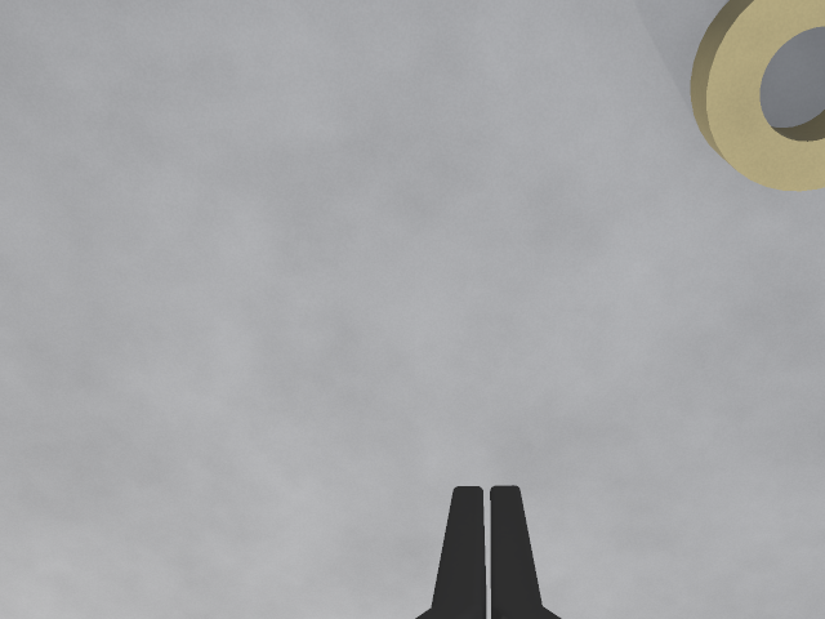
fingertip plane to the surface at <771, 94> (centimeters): 14.5
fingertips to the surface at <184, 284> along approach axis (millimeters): 146
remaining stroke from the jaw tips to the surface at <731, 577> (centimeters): 14.1
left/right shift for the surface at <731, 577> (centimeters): right: 10.8
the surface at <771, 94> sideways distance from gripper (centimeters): right: 8.9
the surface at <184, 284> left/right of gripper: left
